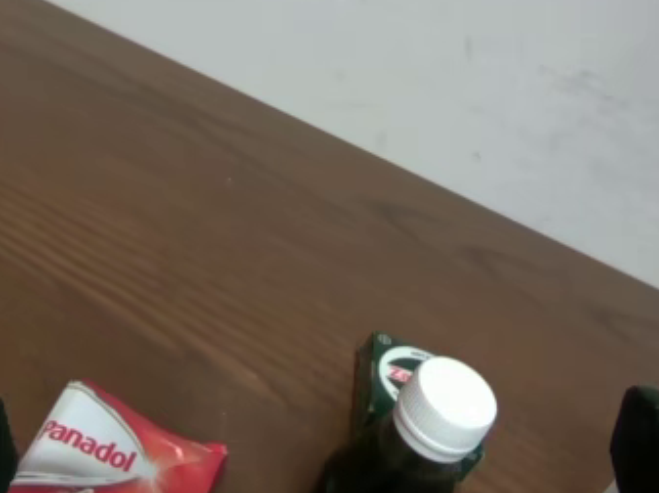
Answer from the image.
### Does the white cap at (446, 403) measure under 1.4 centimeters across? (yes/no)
no

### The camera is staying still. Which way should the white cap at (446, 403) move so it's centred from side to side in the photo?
left

